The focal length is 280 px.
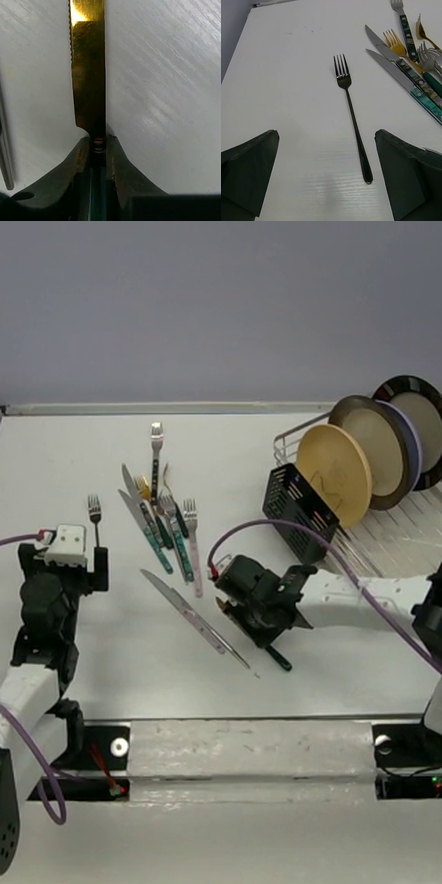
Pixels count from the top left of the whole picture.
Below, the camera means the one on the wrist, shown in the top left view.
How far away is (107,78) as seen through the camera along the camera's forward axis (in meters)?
0.132

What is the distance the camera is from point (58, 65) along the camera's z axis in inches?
5.04

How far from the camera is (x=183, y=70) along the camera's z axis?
0.429ft

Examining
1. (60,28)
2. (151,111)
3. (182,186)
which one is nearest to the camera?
(60,28)

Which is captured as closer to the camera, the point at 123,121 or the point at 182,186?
the point at 123,121

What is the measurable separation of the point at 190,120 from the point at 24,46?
90mm

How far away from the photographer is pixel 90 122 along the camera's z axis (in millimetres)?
141

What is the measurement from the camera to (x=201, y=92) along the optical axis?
0.137 meters

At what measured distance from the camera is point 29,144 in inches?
5.91

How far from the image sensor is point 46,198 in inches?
2.76

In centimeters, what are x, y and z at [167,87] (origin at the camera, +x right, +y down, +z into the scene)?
(2.8, -1.1, 13.5)

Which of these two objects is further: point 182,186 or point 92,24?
point 182,186

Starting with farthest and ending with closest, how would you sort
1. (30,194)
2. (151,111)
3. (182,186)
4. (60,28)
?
(182,186)
(151,111)
(60,28)
(30,194)

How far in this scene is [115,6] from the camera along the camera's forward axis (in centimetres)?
11.5

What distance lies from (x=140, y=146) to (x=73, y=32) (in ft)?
0.234

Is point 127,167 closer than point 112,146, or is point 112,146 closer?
point 127,167

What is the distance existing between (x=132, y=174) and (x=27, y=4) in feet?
0.267

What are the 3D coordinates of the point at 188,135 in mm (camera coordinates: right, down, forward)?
(42, 13, 149)

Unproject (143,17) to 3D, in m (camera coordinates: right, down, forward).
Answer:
(0.014, -0.040, 0.118)

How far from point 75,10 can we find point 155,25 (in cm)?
3.5

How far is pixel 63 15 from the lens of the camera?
117 mm

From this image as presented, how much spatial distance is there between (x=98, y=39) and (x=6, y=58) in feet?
0.143

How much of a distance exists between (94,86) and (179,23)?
4.8 centimetres
